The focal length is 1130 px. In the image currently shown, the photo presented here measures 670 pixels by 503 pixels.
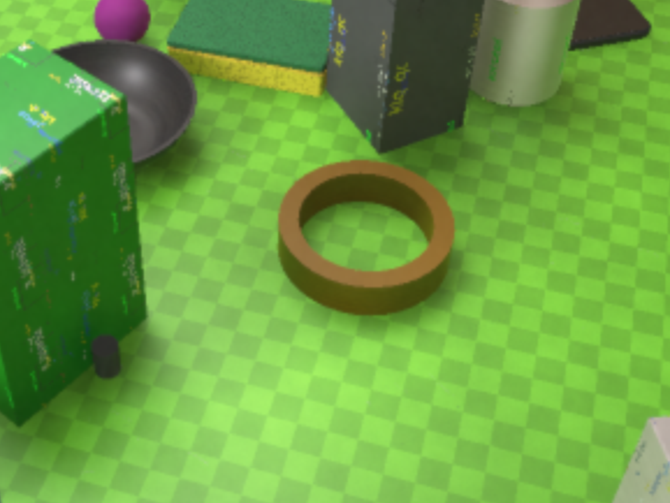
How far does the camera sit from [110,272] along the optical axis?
0.57 metres

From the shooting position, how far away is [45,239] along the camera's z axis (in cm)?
50.6

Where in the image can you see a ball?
[121, 15]

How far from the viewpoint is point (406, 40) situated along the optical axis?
658 millimetres

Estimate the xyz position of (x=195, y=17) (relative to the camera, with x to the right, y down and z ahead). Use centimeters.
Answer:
(-9.5, -16.0, 76.4)

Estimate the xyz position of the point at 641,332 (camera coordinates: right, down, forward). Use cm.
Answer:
(16.1, 4.2, 63.7)

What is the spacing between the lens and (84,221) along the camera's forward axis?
0.53 metres

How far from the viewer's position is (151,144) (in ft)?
2.32

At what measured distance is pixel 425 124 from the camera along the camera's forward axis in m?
0.72

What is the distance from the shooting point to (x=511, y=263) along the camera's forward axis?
2.181 ft

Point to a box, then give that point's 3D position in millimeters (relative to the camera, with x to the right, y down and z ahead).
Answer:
(22, 221), at (-137, -13, 485)

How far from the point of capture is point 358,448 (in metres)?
0.58

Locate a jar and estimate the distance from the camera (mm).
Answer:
[527,15], 695 mm
